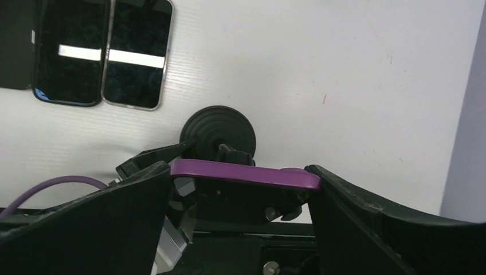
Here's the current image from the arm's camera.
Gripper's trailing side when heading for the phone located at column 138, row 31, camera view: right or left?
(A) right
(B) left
A
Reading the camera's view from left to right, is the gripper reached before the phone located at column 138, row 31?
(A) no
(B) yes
A
